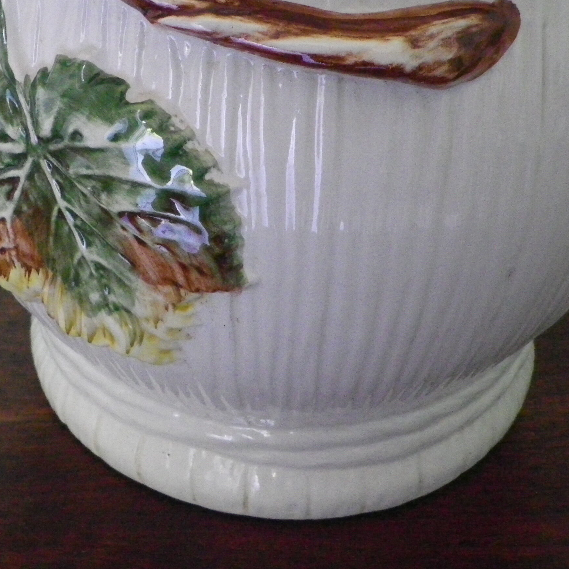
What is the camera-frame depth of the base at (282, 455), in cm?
44.8
